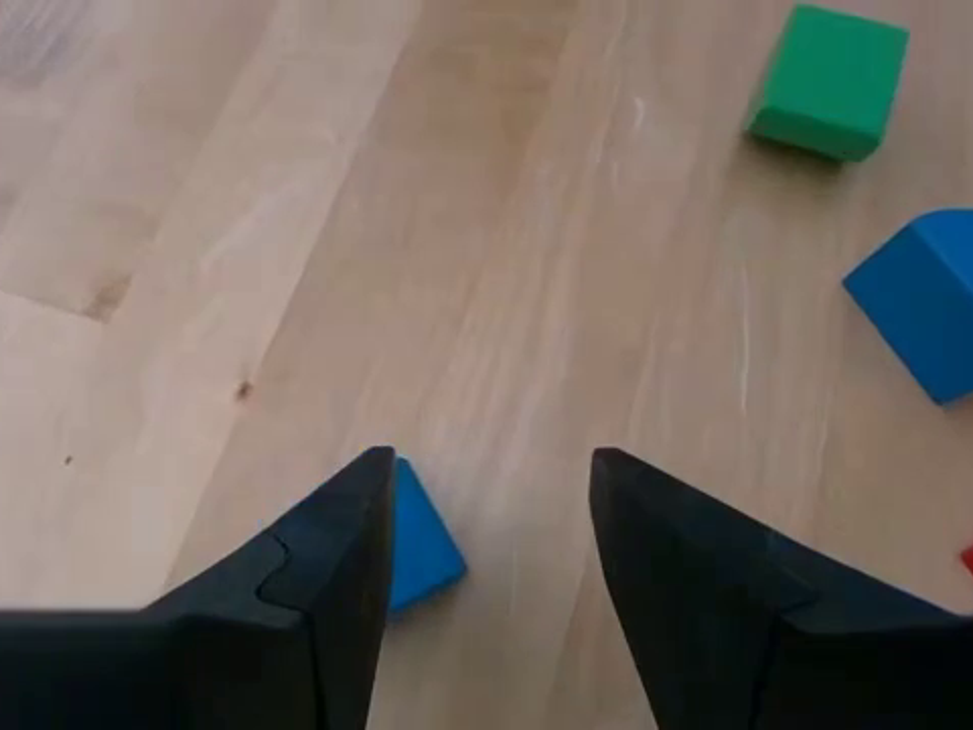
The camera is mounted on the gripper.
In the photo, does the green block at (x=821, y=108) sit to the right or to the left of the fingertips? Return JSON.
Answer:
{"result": "right"}
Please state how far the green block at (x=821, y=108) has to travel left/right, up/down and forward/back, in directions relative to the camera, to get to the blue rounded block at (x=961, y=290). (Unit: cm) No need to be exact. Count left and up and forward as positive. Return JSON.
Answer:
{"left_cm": -2, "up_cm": -5, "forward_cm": -2}
